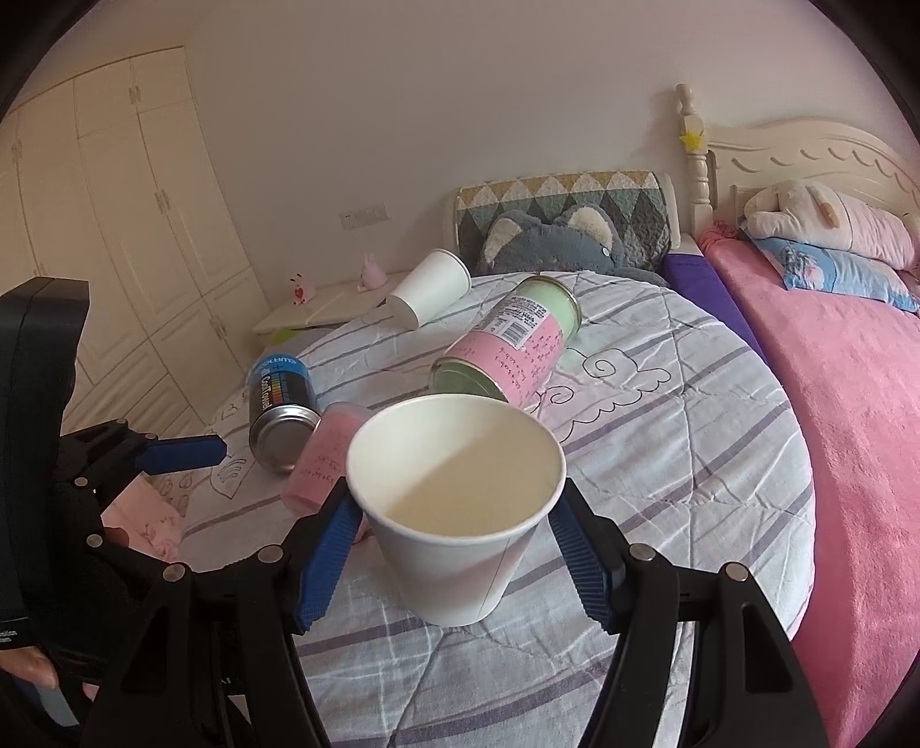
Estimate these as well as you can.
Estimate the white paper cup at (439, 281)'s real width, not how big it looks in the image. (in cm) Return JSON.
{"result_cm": 6.1}
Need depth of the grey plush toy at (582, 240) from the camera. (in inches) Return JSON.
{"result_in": 32.3}
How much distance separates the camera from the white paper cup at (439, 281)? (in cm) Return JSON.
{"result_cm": 39.9}
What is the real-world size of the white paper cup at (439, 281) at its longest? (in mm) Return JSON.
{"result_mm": 107}
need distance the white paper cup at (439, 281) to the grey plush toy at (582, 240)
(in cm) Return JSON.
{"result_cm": 61.3}
